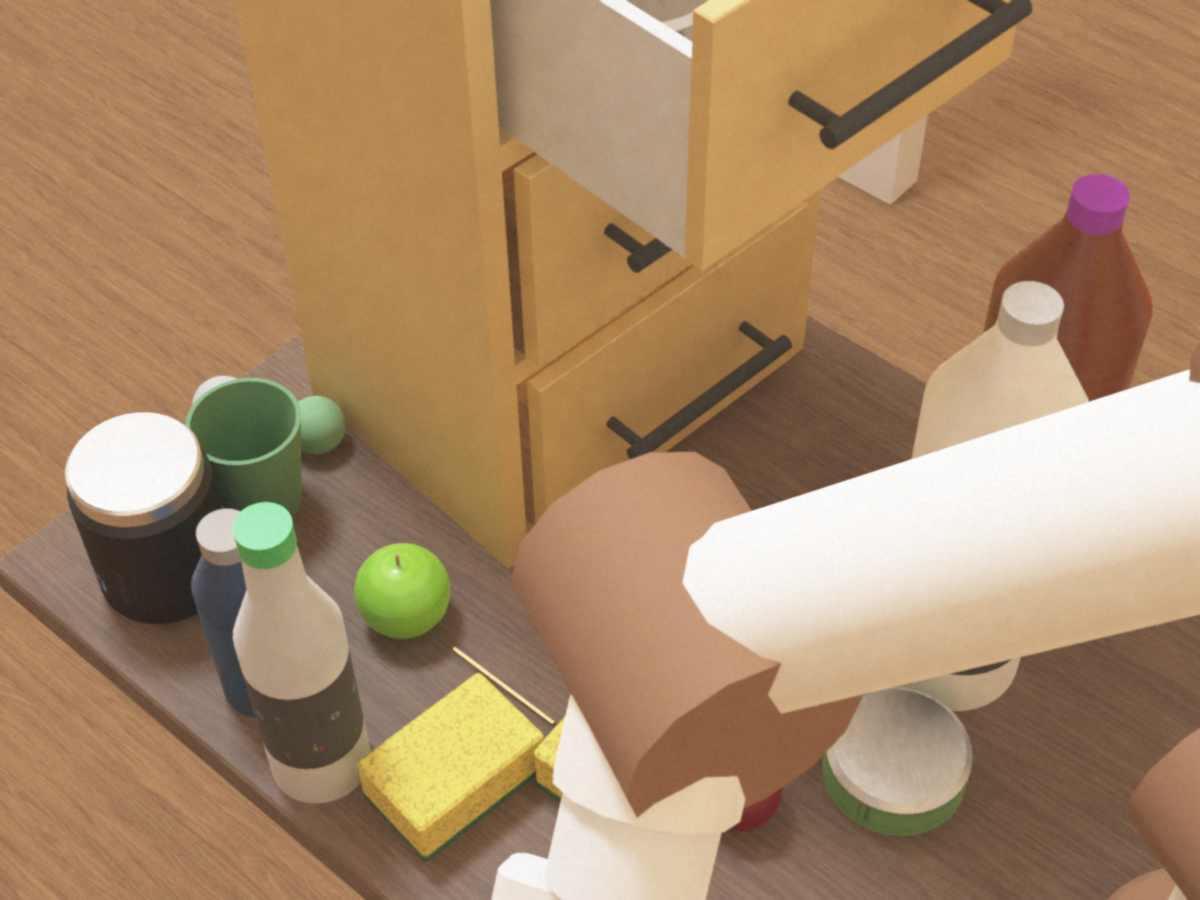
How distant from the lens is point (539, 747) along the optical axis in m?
1.05

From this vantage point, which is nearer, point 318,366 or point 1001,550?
point 1001,550

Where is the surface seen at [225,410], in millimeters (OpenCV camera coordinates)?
(-246, -26, 1185)

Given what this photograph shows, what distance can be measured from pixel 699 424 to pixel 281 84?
0.37m

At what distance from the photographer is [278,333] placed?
2.42m

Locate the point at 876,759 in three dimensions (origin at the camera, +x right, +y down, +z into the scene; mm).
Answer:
(160, 179, 1045)

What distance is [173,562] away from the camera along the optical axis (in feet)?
3.62

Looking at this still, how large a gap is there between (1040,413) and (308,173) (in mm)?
451

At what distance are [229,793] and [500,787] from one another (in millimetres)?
1005

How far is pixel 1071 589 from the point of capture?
2.000 feet

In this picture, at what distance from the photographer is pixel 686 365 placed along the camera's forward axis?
3.832ft

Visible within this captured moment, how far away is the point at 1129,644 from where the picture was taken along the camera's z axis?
3.726 ft

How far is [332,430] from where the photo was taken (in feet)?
4.00

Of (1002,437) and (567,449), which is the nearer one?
(1002,437)

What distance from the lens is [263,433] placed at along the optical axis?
1.21 m

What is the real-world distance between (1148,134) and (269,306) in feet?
4.29

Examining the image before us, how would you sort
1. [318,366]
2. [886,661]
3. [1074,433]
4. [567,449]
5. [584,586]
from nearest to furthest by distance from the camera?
[1074,433]
[886,661]
[584,586]
[567,449]
[318,366]
